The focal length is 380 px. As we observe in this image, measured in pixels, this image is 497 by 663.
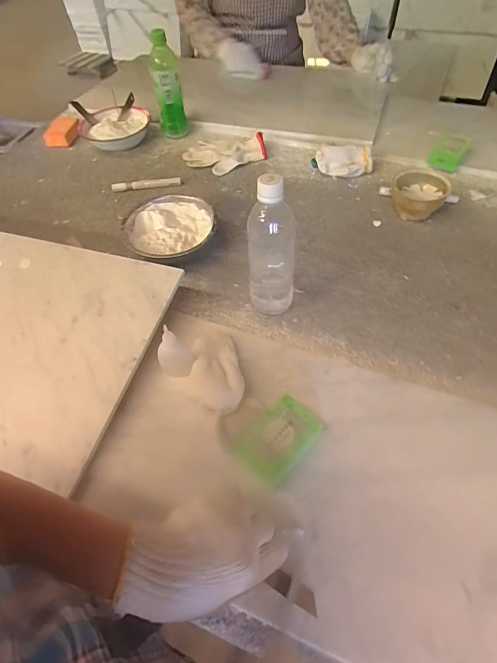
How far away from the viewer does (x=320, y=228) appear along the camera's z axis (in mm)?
703

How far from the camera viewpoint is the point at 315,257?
2.129ft

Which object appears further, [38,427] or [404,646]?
[38,427]

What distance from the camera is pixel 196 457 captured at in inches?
17.30

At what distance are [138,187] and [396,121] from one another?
60.3 cm

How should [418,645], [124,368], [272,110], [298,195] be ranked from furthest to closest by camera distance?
[272,110] → [298,195] → [124,368] → [418,645]

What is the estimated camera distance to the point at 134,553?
11.61 inches

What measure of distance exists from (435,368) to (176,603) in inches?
16.14

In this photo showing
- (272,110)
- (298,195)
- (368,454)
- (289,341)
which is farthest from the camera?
(272,110)

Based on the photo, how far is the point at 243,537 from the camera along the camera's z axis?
12.45 inches

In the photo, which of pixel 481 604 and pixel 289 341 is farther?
pixel 289 341

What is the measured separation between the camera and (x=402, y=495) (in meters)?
0.41

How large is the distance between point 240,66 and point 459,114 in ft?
1.92

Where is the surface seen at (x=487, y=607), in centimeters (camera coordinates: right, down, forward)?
(22.3, 25.7, 35.5)

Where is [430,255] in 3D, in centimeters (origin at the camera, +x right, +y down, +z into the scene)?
(30.7, -12.7, 64.1)

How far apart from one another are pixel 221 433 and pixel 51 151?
85.5 centimetres

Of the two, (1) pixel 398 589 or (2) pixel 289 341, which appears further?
(2) pixel 289 341

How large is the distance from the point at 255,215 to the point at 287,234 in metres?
0.05

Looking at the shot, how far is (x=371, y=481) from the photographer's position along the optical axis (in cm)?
41.8

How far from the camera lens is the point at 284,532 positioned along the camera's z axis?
1.276 ft

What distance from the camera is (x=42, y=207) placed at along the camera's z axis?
78.3 cm

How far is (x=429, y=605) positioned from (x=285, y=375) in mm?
274

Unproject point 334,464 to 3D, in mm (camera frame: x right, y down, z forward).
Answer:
(98, 151, 433)
